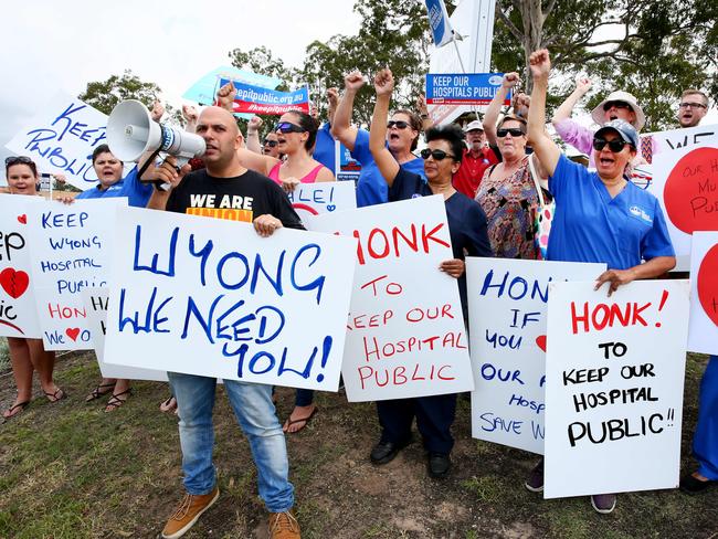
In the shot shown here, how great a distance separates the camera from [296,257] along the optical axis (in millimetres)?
1877

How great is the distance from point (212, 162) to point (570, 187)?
1.78 m

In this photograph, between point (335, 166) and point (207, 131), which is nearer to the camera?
point (207, 131)

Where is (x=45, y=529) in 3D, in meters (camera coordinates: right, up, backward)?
(-1.65, -1.37, -2.28)

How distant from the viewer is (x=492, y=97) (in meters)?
4.93

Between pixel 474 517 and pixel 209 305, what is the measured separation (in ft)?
5.57

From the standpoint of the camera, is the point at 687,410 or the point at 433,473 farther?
the point at 687,410

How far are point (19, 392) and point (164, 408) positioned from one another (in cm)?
142

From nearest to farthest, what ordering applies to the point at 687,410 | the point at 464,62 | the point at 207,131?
1. the point at 207,131
2. the point at 687,410
3. the point at 464,62

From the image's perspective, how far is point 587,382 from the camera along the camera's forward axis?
6.85 ft

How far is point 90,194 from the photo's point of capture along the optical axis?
3.61 metres

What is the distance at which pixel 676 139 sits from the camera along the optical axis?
313 cm

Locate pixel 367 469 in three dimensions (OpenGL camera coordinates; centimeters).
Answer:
(5, -121, -262)

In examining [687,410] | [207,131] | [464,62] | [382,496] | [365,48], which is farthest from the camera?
[365,48]

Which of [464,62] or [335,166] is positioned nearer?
[335,166]

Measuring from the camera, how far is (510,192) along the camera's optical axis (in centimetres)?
297

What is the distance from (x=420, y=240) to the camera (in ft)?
7.54

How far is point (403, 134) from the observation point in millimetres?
3025

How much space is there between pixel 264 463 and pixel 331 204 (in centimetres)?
171

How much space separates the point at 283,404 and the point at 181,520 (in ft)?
4.65

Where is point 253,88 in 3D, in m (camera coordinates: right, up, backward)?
(-1.62, 2.77, -6.64)

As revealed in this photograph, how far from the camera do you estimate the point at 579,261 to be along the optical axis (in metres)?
2.24

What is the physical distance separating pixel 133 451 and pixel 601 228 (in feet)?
10.5
